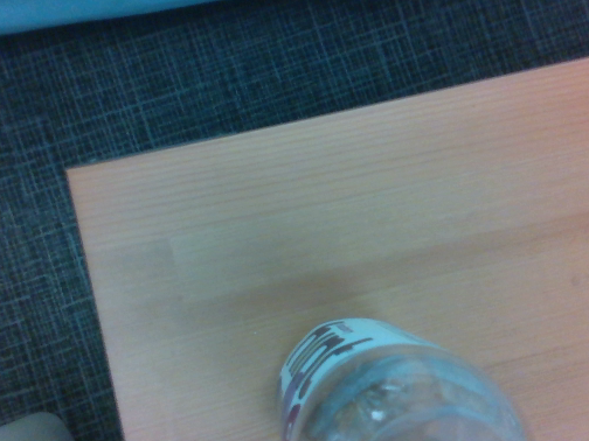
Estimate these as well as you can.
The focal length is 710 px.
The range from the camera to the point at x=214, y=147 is 32.1 centimeters.
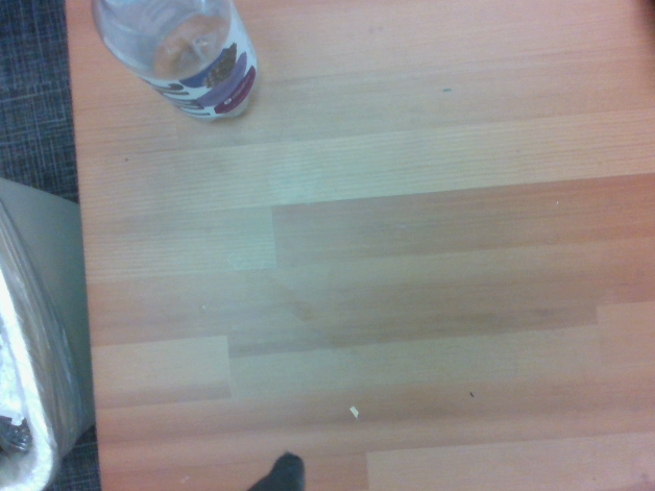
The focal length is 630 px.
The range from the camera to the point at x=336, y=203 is 44.4 centimeters.
